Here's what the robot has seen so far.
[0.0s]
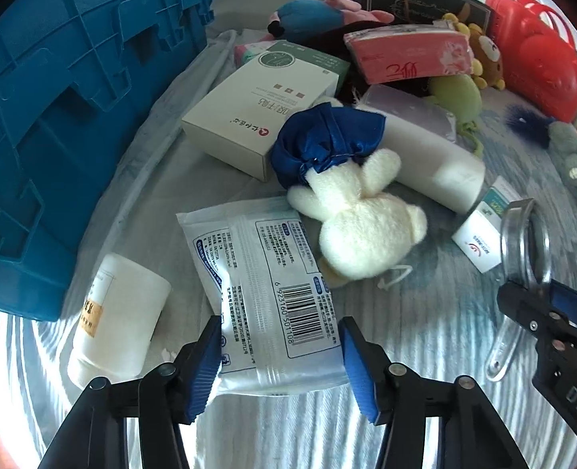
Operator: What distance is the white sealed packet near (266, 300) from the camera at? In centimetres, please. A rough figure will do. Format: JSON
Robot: {"answer_cm": 11}
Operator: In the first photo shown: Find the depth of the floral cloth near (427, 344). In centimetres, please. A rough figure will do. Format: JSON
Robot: {"answer_cm": 11}
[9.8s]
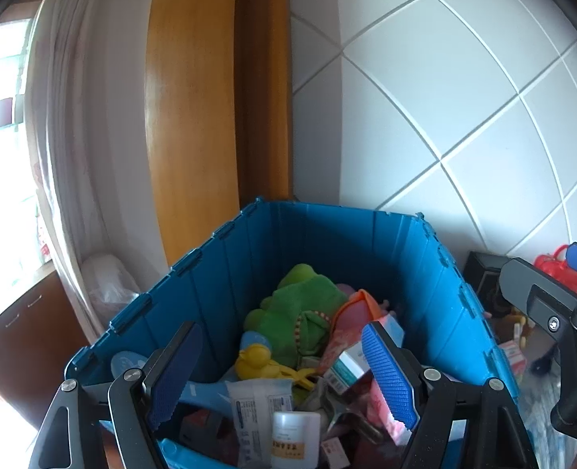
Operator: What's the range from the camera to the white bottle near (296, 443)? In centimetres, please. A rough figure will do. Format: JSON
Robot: {"answer_cm": 16}
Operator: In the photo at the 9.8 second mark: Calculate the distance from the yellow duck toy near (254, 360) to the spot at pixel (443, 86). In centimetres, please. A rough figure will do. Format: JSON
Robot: {"answer_cm": 80}
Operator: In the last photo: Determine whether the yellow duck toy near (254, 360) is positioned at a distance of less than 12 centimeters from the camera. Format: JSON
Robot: {"answer": false}
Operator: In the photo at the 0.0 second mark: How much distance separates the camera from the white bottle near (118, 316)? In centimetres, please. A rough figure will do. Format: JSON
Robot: {"answer_cm": 10}
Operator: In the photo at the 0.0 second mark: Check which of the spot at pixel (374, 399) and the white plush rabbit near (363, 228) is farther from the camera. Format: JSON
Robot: {"answer": "white plush rabbit near (363, 228)"}
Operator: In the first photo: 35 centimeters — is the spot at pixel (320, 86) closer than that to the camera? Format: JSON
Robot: {"answer": true}
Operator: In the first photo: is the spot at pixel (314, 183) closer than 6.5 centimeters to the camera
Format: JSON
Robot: {"answer": false}
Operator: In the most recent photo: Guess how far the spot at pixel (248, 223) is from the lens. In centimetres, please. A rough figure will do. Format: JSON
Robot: {"answer_cm": 51}
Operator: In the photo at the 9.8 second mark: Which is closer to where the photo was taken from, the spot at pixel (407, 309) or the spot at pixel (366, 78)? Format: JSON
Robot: {"answer": "spot at pixel (407, 309)"}
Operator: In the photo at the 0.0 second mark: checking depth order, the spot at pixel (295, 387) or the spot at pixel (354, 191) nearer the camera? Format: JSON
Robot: {"answer": "spot at pixel (295, 387)"}
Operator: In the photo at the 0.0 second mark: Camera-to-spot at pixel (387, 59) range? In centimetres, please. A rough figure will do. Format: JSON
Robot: {"answer_cm": 17}
